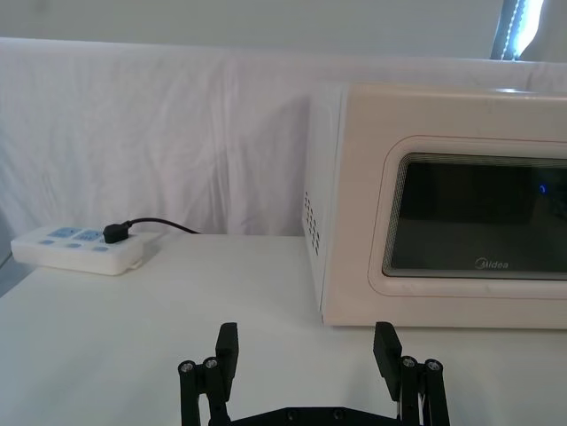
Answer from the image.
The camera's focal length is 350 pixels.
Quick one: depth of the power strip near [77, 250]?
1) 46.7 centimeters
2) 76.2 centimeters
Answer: 1)
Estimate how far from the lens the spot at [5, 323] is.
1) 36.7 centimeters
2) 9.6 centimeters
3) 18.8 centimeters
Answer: 1)
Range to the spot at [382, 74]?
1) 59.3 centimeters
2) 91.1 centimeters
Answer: 1)
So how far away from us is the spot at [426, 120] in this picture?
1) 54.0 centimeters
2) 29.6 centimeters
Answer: 2)
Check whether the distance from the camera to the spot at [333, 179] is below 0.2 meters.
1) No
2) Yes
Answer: 1)
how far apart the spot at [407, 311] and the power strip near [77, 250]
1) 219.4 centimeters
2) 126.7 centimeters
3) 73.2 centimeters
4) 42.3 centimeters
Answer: 4)
